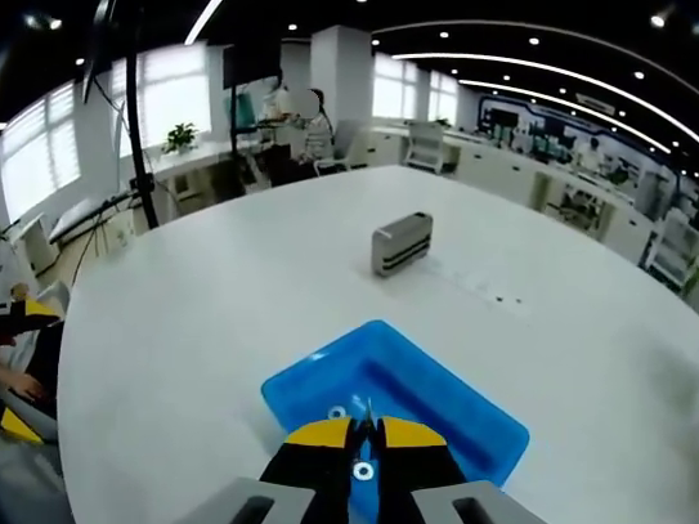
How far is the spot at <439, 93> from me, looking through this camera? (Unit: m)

5.3

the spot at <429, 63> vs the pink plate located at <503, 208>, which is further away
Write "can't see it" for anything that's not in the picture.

can't see it

